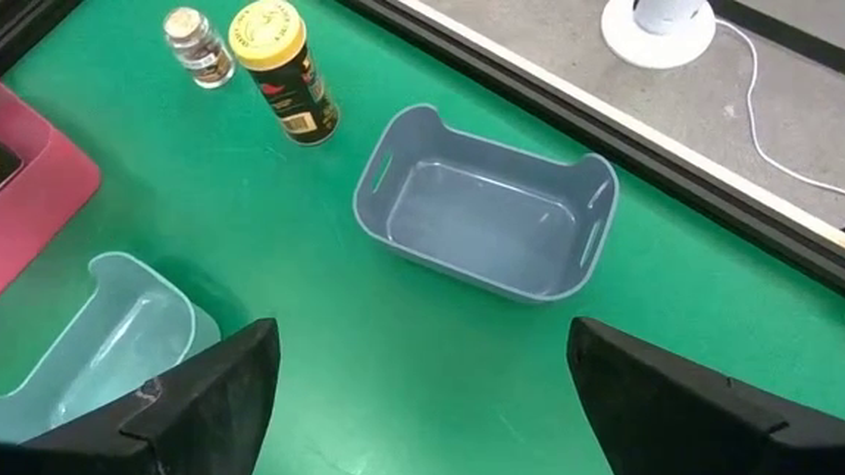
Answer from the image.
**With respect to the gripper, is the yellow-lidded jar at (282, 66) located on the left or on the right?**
Confirmed: left.

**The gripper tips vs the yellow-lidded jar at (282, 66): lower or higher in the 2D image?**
The gripper tips are lower in the 2D image.

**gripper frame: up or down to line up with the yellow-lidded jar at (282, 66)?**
In the tool frame, pointing straight at the yellow-lidded jar at (282, 66) requires the gripper to move up.

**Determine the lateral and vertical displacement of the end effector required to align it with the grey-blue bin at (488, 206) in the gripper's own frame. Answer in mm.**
Aligning the claw with the grey-blue bin at (488, 206) in the gripper frame takes 63 millimeters to the right and 31 millimeters down.

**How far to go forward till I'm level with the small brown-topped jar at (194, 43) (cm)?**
Roughly 33.4 centimeters.

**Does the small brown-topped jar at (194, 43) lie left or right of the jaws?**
The answer is left.

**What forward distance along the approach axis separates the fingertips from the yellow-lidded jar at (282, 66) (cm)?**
The yellow-lidded jar at (282, 66) is 24.4 centimeters ahead.

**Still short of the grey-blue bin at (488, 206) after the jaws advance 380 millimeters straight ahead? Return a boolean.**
False

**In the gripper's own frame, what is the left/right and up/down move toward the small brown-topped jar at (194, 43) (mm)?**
Shift 173 millimeters to the left and 88 millimeters up.

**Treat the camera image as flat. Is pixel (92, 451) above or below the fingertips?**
Pixel (92, 451) appears below the fingertips in the camera image.

